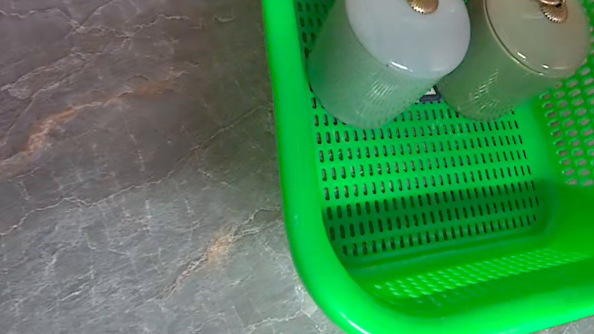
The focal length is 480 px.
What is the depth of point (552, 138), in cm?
37.8
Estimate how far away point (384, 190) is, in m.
0.325
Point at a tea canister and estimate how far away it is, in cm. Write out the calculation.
Location: (394, 33)
Endpoints: (329, 12), (447, 72)
Apparent size = √((447 − 329)² + (72 − 12)²) = 132 px
Physical size ≈ 7.3 cm
Depth = focal length × physical size ÷ apparent size = 480 × 7.3 ÷ 132 = 26.5 cm
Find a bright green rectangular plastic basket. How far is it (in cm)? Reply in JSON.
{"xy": [465, 232], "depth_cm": 33.6}
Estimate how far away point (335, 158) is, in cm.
31.9
